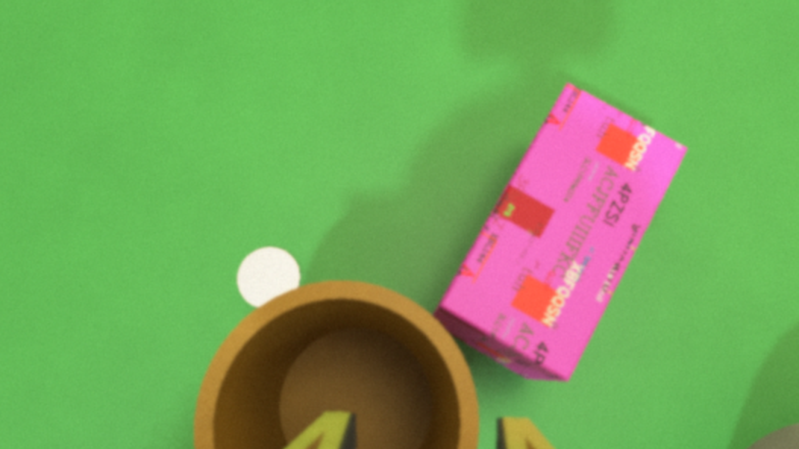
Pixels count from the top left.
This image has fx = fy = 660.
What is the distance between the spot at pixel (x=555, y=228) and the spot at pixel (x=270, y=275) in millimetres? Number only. 115
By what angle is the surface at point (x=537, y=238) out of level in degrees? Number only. 0
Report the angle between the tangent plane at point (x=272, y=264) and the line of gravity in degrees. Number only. 90
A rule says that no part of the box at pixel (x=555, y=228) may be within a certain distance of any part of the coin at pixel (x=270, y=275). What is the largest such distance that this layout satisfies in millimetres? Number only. 52
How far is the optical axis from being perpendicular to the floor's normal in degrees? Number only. 77
